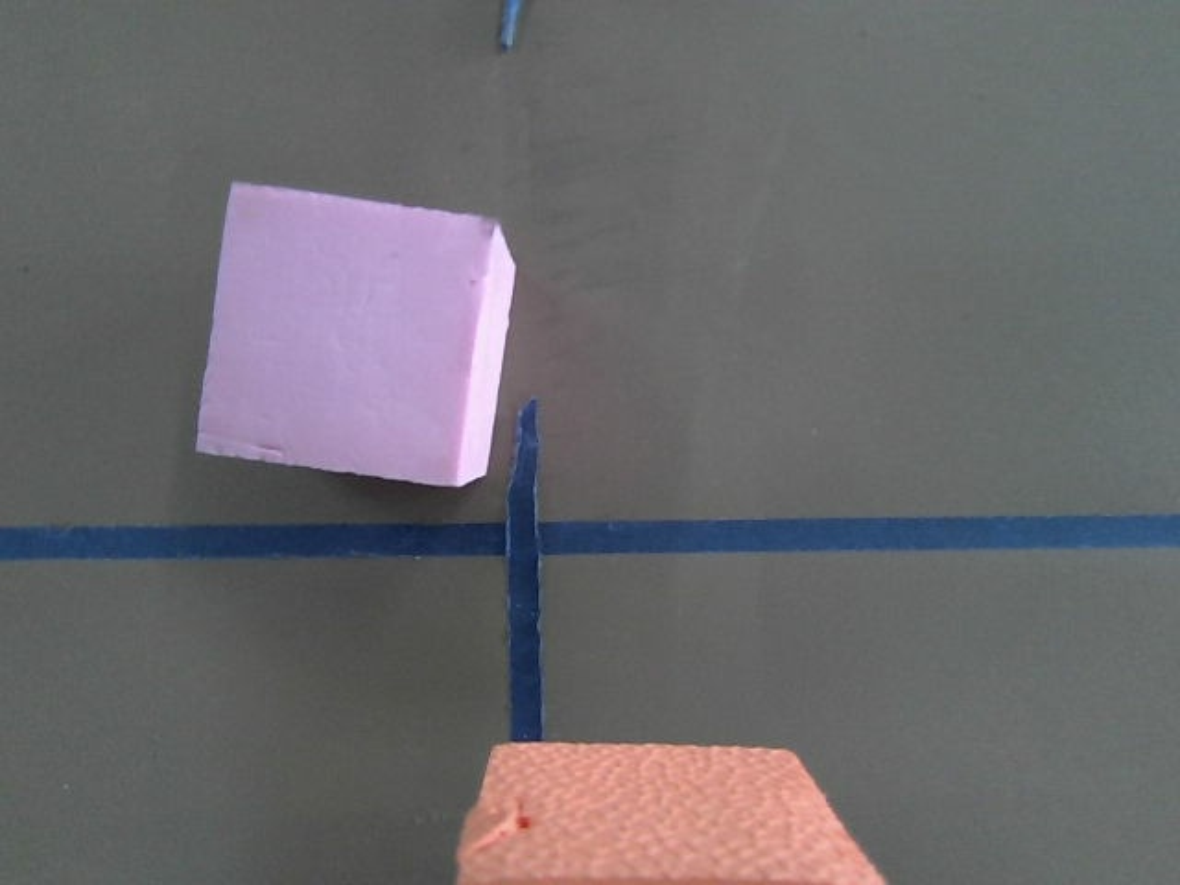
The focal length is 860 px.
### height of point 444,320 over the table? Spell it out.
Six centimetres

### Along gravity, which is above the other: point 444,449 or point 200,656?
Point 444,449

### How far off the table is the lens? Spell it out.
Twenty-six centimetres

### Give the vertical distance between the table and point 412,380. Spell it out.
Six centimetres

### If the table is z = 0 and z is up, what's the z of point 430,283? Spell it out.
Six centimetres

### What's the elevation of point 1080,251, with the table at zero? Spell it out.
Zero centimetres

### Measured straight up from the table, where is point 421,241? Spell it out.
Six centimetres

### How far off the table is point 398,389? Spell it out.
Six centimetres

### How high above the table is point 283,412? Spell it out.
Six centimetres

